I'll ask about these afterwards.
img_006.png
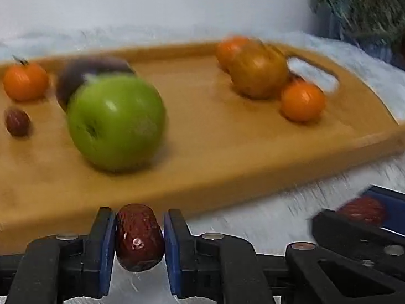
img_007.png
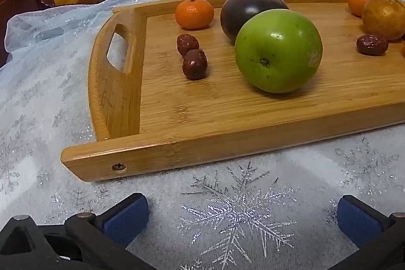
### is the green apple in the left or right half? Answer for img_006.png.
Left

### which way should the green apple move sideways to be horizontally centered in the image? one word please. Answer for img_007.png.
Left

